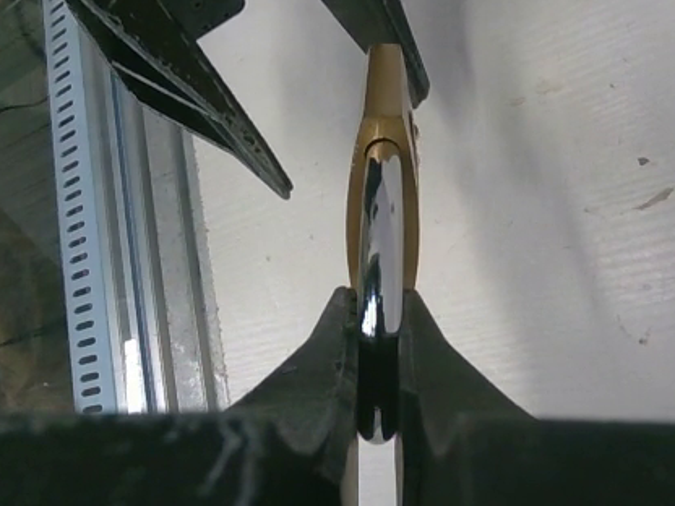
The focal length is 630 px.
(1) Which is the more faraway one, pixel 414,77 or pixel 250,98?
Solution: pixel 250,98
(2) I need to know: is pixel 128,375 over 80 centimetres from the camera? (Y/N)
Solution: N
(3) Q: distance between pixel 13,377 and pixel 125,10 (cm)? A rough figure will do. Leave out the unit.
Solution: 76
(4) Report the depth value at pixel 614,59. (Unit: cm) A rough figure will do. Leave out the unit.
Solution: 25
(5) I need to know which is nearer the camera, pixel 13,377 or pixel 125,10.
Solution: pixel 125,10
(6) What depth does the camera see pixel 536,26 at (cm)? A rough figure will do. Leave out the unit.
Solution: 27
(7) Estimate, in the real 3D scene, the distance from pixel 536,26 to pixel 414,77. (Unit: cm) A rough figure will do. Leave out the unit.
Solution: 8
